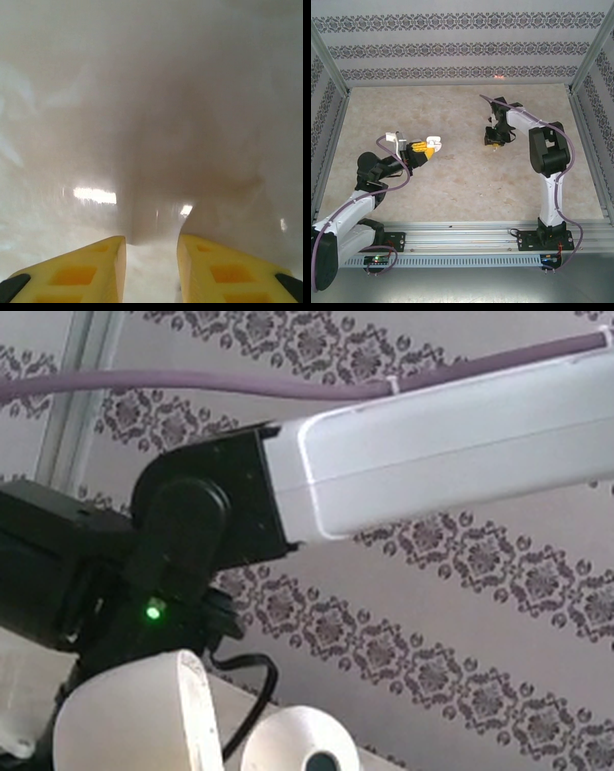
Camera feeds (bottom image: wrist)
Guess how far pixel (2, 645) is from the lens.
72.0 cm
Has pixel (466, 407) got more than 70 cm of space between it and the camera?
No
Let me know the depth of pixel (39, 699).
65.2 cm
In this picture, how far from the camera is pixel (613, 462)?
34.4 cm
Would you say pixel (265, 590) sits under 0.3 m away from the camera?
No
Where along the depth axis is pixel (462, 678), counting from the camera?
79.7 cm
